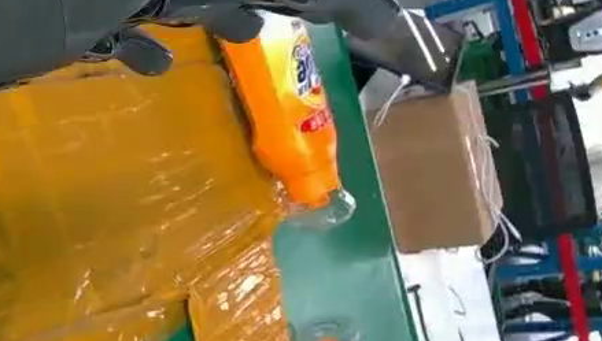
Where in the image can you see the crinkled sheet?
(28, 254)

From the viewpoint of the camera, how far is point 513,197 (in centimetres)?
206.0

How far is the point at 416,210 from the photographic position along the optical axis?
0.85 metres

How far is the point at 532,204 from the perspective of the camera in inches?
80.51

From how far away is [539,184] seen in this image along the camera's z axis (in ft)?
6.67

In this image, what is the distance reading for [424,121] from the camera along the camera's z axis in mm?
826

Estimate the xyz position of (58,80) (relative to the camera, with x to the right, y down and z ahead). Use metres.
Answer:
(-0.150, -0.056, 0.351)

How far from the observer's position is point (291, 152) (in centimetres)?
51.1

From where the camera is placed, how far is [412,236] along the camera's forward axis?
0.86 metres

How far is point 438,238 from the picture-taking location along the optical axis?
84.8 centimetres

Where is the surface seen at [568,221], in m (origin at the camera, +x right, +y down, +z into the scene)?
(0.878, 0.168, 2.022)
